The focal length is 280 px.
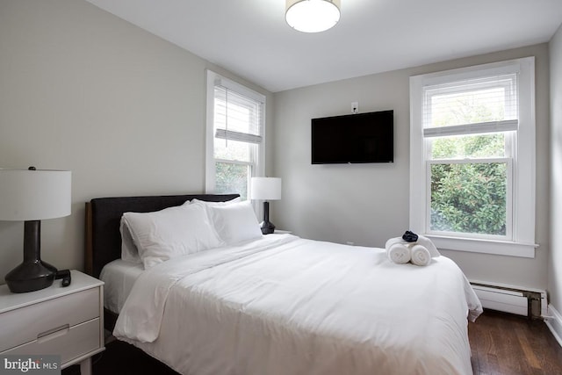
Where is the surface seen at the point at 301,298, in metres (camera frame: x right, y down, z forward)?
(0.11, 0.56, 1.41)

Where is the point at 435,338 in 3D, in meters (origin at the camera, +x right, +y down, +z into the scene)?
(0.59, 0.57, 1.05)

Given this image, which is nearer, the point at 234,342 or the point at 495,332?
the point at 234,342

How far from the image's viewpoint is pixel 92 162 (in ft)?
6.89

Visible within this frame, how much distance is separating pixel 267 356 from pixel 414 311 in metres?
0.69

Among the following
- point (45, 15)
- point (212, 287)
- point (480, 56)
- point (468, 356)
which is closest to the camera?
point (468, 356)

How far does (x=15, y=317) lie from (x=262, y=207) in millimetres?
2810

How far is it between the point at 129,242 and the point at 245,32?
2052mm

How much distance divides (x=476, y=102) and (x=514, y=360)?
2.38 m

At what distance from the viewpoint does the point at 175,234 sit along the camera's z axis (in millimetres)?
2064

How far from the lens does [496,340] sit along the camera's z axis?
7.47 ft

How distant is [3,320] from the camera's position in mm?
1304

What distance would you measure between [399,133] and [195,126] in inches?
93.0

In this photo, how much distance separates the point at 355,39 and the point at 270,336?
259 centimetres

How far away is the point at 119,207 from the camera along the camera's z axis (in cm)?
214

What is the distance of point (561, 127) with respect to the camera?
234 cm

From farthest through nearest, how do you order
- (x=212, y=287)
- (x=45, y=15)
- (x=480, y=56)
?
(x=480, y=56)
(x=45, y=15)
(x=212, y=287)

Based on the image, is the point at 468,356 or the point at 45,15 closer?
the point at 468,356

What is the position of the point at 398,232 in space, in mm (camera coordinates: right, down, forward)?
(1396, 533, 3287)

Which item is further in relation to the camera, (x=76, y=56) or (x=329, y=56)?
(x=329, y=56)

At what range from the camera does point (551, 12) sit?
2.18m

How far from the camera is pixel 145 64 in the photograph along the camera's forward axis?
8.11ft

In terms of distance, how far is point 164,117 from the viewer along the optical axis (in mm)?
2639
